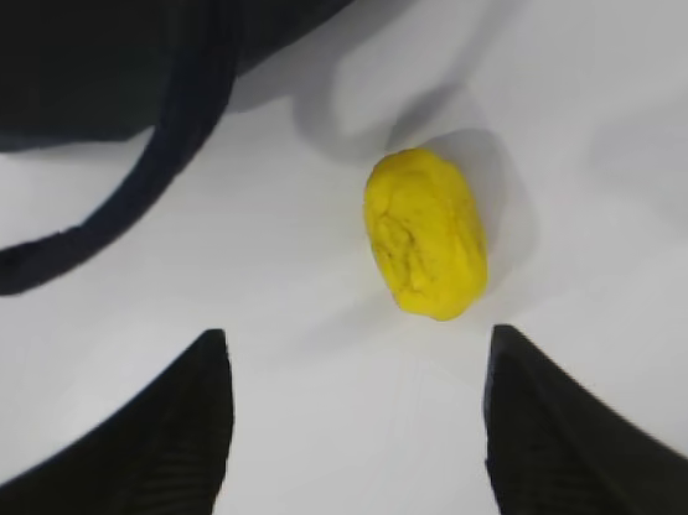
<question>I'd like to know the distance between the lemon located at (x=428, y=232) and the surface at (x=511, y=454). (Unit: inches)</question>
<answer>About 5.4 in, straight-line.</answer>
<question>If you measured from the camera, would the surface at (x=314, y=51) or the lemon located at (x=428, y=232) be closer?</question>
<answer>The lemon located at (x=428, y=232), I think.</answer>
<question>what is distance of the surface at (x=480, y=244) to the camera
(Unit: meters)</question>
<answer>0.240 m.</answer>
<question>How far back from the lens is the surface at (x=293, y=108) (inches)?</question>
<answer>The surface at (x=293, y=108) sits about 11.1 in away.</answer>
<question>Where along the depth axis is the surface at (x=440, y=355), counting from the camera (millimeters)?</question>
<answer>Its depth is about 269 mm.</answer>
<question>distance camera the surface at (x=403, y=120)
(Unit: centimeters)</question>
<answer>Roughly 27.3 cm.</answer>
